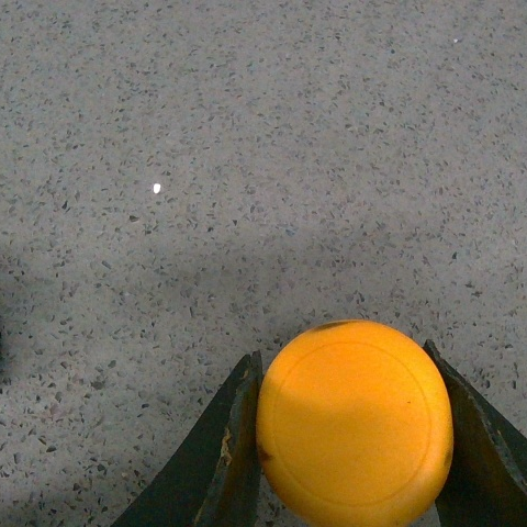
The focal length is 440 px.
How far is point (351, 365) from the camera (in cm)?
8.2
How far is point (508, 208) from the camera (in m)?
0.192
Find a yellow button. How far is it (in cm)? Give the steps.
Location: (356, 422)
Endpoints: (257, 423), (451, 423)
Span in pixels = 451 − 257 = 194 px
Physical span ≈ 3.5 cm
Distance from the camera = focal length × physical span / span in pixels = 440 × 3.5 / 194 = 7.9 cm
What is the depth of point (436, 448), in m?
0.076
